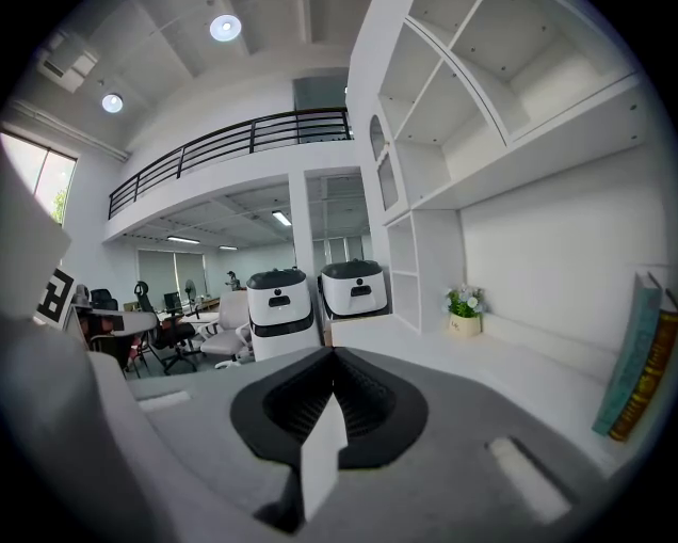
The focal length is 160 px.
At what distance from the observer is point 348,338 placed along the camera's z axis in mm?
676

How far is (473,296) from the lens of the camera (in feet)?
1.567

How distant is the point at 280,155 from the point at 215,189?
1.046m

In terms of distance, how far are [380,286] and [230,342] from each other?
4.863 ft

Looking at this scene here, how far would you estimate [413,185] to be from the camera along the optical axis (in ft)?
1.818

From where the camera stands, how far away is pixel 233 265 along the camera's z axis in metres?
5.705

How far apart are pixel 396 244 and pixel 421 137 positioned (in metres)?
0.522

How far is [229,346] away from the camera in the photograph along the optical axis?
126.9 centimetres

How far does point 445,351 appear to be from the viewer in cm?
45.8

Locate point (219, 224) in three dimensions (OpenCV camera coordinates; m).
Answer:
(-3.350, -1.300, 3.790)

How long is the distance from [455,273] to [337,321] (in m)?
0.767

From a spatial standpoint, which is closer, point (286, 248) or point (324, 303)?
point (324, 303)

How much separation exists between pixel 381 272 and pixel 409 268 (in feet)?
1.553

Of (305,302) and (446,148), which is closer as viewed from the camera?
(446,148)

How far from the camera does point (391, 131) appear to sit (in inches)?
21.04

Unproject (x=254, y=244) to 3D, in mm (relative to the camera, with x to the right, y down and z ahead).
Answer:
(-3244, -1013, 5708)

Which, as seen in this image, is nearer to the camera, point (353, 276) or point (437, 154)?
point (437, 154)

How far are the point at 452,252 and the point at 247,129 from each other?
3.222 meters

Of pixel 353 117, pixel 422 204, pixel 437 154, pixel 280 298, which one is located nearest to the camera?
pixel 422 204

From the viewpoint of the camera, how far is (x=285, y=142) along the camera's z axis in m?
1.994

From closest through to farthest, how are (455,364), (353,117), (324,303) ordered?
(455,364) → (324,303) → (353,117)

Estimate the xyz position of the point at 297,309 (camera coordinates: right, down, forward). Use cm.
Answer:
(-32.6, 30.7, 124.7)

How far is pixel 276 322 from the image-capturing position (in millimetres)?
1179
